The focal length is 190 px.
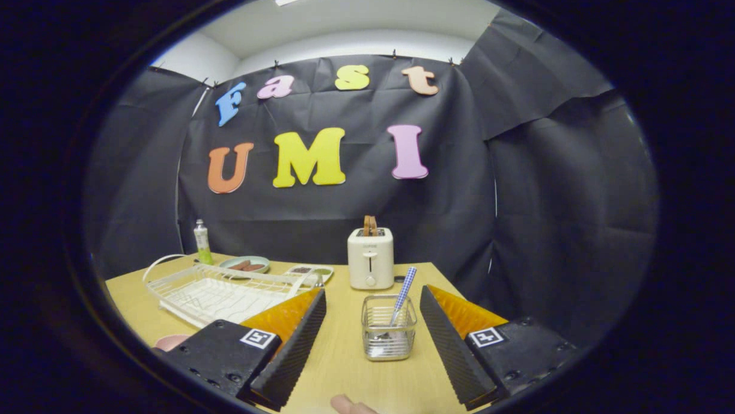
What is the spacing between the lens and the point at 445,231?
837 mm

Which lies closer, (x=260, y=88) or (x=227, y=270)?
(x=227, y=270)

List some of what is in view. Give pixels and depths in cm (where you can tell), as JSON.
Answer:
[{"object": "pale toaster", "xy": [370, 258], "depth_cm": 46.3}, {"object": "white dish rack", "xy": [222, 292], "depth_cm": 34.8}, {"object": "small wire basket", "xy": [389, 336]}, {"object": "spoon", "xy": [402, 293], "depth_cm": 25.5}, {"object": "plate", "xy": [170, 341]}]

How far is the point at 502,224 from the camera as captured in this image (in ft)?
2.424

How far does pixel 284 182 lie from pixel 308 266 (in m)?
0.441

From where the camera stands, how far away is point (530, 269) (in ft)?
1.649

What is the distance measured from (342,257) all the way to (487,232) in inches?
27.82

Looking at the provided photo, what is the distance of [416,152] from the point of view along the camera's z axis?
2.775 feet

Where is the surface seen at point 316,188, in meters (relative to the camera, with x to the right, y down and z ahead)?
(-0.225, -0.097, 0.833)

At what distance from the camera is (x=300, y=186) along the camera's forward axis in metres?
0.830

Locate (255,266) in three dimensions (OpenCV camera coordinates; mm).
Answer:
(-433, 255, 622)

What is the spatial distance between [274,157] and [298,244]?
0.483 metres

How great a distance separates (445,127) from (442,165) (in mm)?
241

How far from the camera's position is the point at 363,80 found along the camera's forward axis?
2.823ft

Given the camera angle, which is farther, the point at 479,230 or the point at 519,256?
the point at 479,230

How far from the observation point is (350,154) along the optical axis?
2.776 ft

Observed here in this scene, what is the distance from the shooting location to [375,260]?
46.4 cm

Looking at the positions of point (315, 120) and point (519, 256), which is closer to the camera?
point (519, 256)
